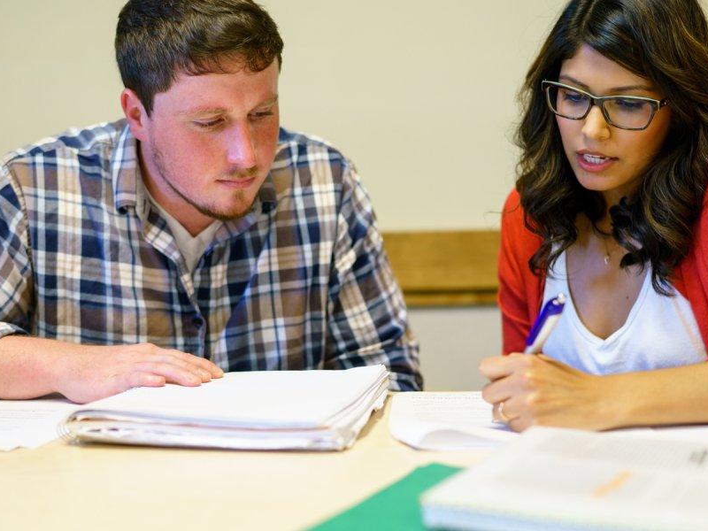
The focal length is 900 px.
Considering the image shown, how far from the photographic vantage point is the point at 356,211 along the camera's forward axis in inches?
66.4

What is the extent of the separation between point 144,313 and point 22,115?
162cm

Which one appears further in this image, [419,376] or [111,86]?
[111,86]

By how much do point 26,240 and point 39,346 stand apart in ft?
1.05

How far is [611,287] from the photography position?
4.80 feet

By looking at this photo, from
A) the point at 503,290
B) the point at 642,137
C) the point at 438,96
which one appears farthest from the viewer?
the point at 438,96

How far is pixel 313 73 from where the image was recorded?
2827 mm

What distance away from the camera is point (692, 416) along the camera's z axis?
0.98 meters

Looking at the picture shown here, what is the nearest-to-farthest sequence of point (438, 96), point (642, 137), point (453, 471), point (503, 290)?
point (453, 471), point (642, 137), point (503, 290), point (438, 96)

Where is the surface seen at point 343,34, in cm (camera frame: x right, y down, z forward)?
(-3, -73, 282)

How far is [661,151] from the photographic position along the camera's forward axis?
139 centimetres

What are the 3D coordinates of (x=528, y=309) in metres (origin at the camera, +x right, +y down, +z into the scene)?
(0.31, 0.08, 1.59)

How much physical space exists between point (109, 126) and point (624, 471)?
1.26 m

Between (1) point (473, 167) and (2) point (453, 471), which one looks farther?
(1) point (473, 167)

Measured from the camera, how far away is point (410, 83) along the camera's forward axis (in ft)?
9.20

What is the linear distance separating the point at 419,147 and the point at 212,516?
2.18m

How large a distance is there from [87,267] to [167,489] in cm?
81

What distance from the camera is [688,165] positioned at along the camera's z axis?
1.35 metres

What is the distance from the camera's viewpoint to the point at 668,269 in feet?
4.44

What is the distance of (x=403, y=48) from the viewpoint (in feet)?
9.20

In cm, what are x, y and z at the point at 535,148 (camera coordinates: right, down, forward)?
(32, -20, 156)

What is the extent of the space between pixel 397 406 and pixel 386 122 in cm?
178

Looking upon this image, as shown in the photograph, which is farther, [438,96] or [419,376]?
[438,96]
